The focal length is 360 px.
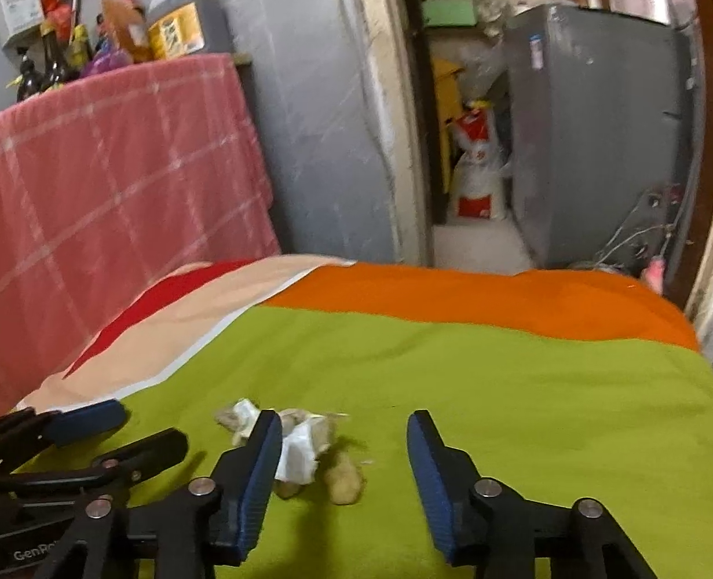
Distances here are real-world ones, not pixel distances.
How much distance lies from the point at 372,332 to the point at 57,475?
187 mm

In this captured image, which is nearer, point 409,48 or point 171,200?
point 171,200

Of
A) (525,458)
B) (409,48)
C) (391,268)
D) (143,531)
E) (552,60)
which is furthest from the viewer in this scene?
(552,60)

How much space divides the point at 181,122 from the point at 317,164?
0.921ft

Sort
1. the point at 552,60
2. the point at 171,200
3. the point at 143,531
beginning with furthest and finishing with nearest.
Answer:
the point at 552,60 > the point at 171,200 > the point at 143,531

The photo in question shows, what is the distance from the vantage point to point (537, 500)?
11.0 centimetres

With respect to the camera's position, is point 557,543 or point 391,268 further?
point 391,268

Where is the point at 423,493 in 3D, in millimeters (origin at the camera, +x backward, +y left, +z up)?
(-89, -20, -58)

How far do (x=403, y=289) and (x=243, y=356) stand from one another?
11.8 cm

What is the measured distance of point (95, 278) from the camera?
0.289m

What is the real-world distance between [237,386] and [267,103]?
546 mm

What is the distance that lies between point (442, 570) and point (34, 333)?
354mm

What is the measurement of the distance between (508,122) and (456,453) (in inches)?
60.03

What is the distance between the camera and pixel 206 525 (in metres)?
0.060

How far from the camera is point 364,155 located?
594 mm

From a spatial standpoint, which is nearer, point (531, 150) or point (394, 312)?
point (394, 312)

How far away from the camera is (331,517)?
0.129 metres

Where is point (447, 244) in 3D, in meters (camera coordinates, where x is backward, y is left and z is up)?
(-1.344, -0.351, 0.177)

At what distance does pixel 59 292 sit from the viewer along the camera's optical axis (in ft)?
0.810

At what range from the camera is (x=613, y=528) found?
5.1 centimetres

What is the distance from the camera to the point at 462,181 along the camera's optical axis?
143.3cm

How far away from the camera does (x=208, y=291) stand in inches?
11.17

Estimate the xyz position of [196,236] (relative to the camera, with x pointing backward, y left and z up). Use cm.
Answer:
(-43.0, 20.7, 7.3)
